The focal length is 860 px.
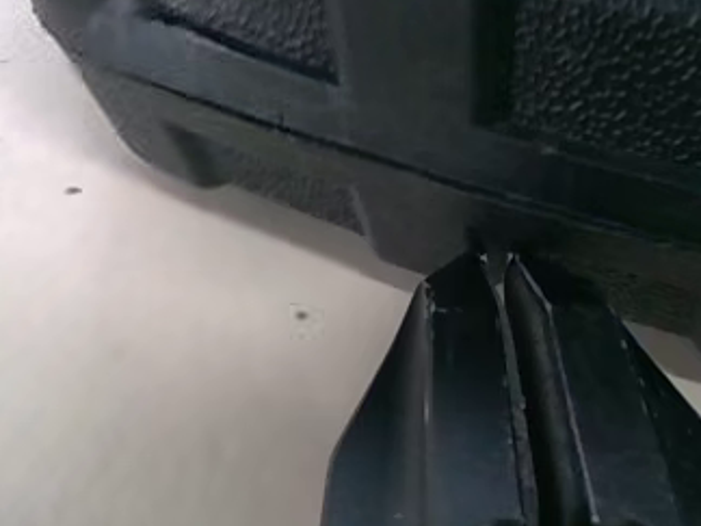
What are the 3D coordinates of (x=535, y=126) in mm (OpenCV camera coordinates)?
(17, -12, 76)

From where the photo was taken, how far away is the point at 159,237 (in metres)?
0.12

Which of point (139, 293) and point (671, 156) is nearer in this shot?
point (671, 156)

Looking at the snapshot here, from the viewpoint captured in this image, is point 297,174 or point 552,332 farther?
point 297,174

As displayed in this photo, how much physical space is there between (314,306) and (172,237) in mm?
24

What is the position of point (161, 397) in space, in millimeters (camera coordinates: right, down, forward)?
(-23, 16, 107)

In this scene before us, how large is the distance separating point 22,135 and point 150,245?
0.03 meters

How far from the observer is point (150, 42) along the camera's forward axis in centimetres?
9.7

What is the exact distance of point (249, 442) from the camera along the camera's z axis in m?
0.10

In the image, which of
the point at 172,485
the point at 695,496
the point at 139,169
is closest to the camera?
the point at 695,496

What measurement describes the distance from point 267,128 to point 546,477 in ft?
0.17

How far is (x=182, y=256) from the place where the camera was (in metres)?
0.12

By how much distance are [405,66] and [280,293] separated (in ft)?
0.15

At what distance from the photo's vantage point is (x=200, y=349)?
0.364 feet

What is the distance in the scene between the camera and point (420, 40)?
0.242 feet

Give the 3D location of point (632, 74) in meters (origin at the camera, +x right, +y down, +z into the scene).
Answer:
(0.023, -0.015, 0.067)

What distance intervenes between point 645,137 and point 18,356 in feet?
0.27

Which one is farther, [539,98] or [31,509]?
[31,509]

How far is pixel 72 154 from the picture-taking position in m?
0.13

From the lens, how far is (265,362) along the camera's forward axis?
0.357 ft

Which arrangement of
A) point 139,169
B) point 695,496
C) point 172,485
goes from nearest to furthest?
point 695,496 → point 172,485 → point 139,169

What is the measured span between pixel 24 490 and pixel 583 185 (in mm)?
73

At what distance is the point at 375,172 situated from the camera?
93 millimetres
